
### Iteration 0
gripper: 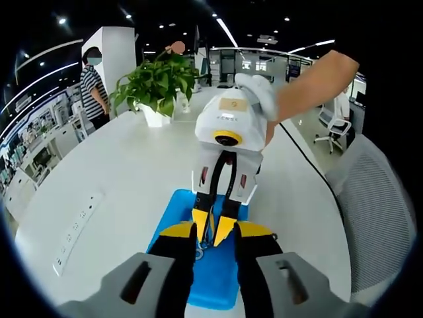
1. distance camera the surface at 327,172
Approx. 0.292 meters.
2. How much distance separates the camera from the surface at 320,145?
Approx. 1.730 meters.
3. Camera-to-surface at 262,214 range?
Approx. 0.236 meters.

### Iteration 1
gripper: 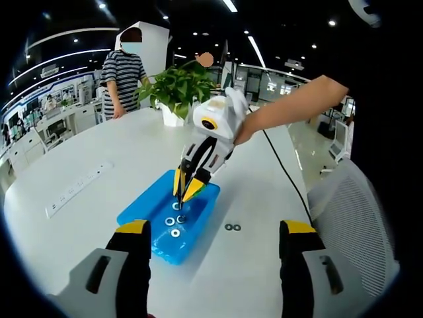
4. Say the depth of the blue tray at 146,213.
Approx. 0.237 meters.
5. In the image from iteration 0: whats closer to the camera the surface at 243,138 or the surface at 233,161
The surface at 243,138.
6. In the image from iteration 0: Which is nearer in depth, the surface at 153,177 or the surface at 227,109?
The surface at 227,109.
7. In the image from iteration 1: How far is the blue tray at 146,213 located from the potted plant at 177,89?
Approx. 0.506 meters.
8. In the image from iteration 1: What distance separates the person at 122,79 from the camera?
Approx. 0.863 meters.
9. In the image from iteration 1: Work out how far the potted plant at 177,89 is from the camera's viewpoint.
Approx. 0.535 meters.
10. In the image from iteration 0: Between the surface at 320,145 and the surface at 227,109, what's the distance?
Approx. 2.336 meters.
